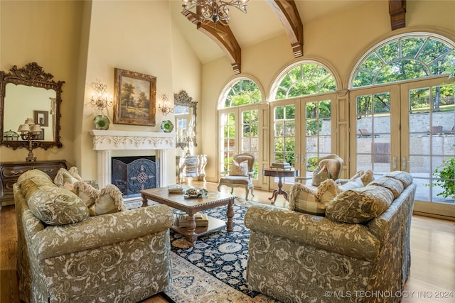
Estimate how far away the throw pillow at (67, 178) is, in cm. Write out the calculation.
Edge pixels: (58, 170), (73, 184)
Actual span ≈ 21.0 cm
Apparent span = √((73 - 58)² + (184 - 170)²) = 21 px
Focal length ≈ 240 px
Distance from the camera = focal length × actual span / apparent span = 240 × 21.0 / 21 = 240.0 cm
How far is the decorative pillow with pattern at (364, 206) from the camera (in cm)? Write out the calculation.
Edge pixels: (325, 215), (394, 197)
Actual span ≈ 41.8 cm
Apparent span = √((394 - 325)² + (215 - 197)²) = 71 px
Distance from the camera = focal length × actual span / apparent span = 240 × 41.8 / 71 = 141.3 cm
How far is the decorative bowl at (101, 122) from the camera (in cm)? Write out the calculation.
Edge pixels: (93, 122), (110, 122)
Actual span ≈ 33.5 cm
Apparent span = 110 - 93 = 17 px
Distance from the camera = focal length × actual span / apparent span = 240 × 33.5 / 17 = 472.9 cm
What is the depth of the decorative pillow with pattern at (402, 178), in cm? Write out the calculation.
Edge pixels: (383, 175), (413, 181)
Actual span ≈ 27.8 cm
Apparent span = √((413 - 383)² + (181 - 175)²) = 31 px
Distance from the camera = focal length × actual span / apparent span = 240 × 27.8 / 31 = 215.2 cm
